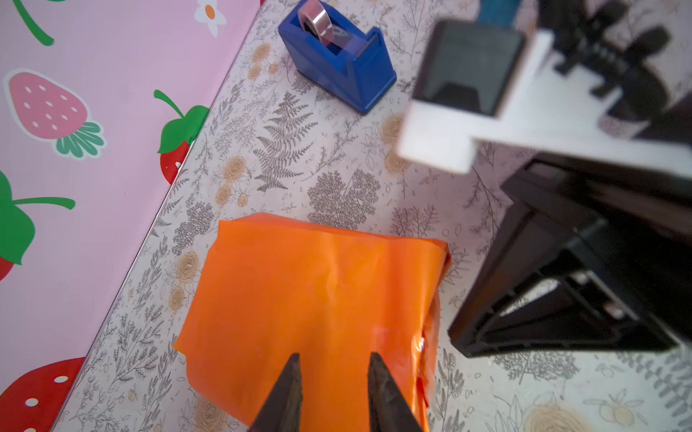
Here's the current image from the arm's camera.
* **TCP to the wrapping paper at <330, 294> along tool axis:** 67 millimetres
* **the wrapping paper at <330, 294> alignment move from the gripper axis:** left 5 millimetres / down 29 millimetres
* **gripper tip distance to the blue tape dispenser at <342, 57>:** 281 millimetres
